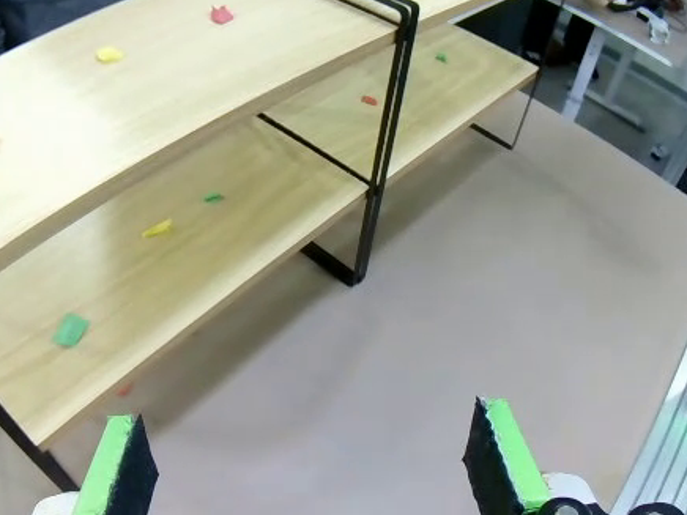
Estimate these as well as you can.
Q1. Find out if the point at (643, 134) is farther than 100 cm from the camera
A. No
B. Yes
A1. B

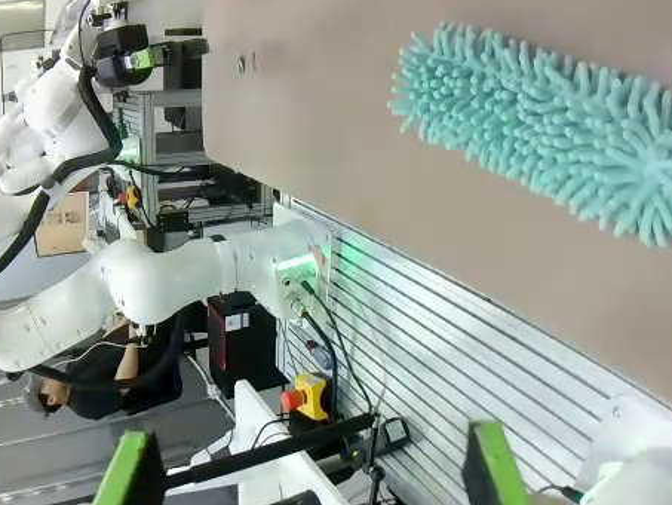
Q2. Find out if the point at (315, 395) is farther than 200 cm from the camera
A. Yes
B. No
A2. B

